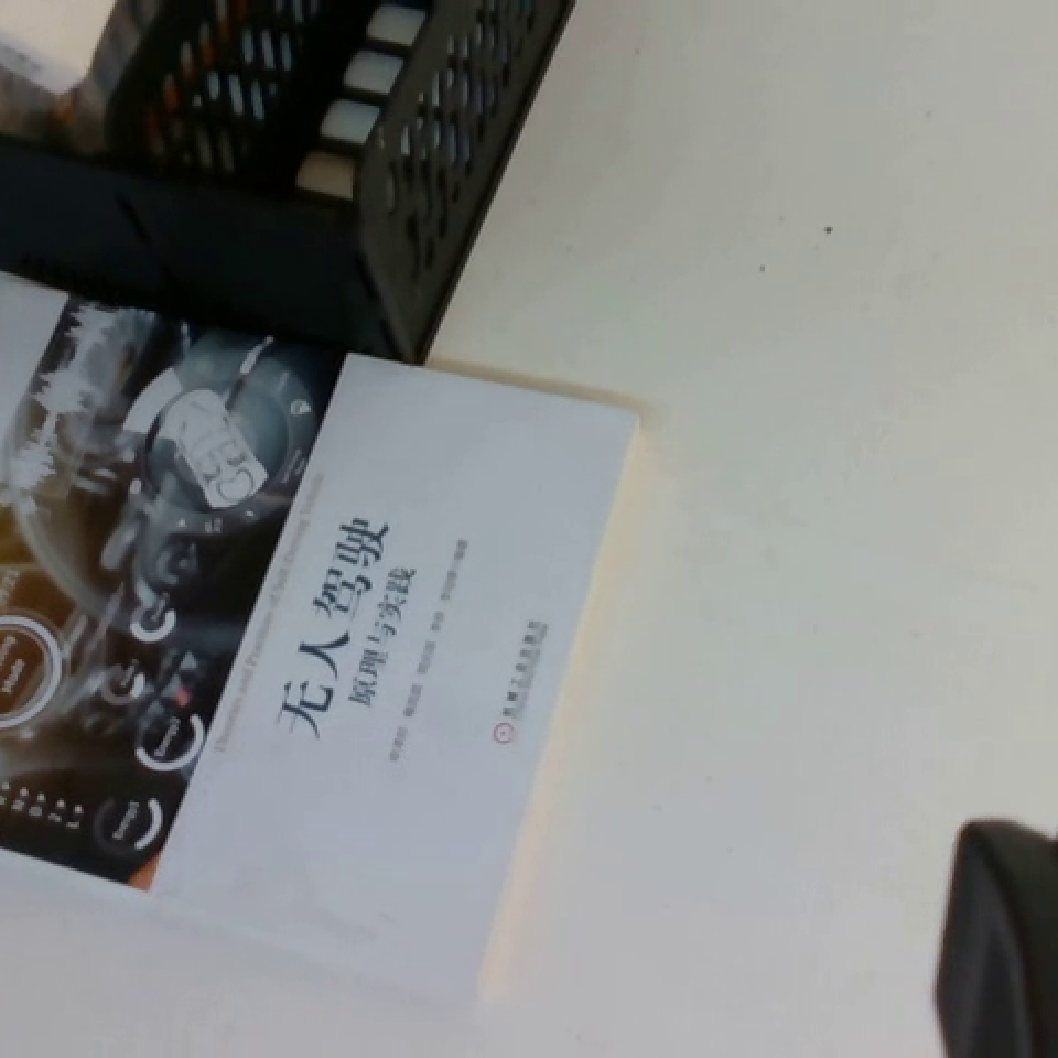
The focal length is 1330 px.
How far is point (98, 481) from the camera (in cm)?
46.5
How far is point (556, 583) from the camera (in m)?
0.429
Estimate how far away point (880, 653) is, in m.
0.417
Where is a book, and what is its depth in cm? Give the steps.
Position in the image: (203, 627)
Edges: (124, 897), (283, 342)
Apparent span = √((283 − 124)² + (897 − 342)²) = 577 px
True span ≈ 19.5 cm
Distance from the camera = focal length × true span / apparent span = 1330 × 19.5 / 577 = 44.9 cm
